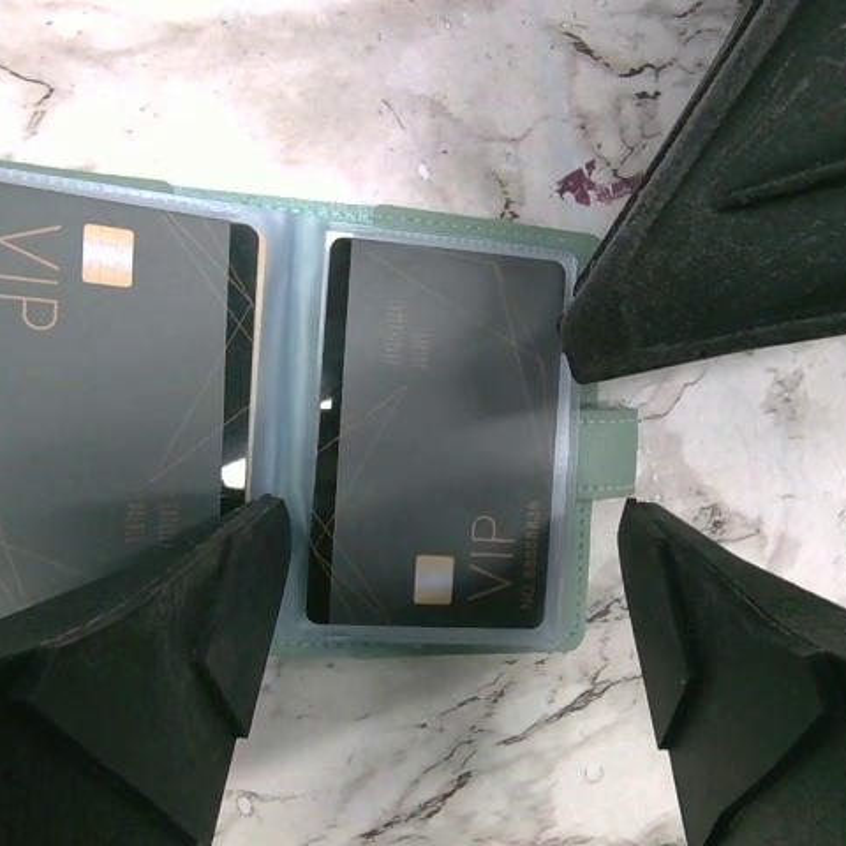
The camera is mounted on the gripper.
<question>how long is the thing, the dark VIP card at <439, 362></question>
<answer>0.085 m</answer>
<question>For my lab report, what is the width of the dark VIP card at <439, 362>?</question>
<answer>0.053 m</answer>
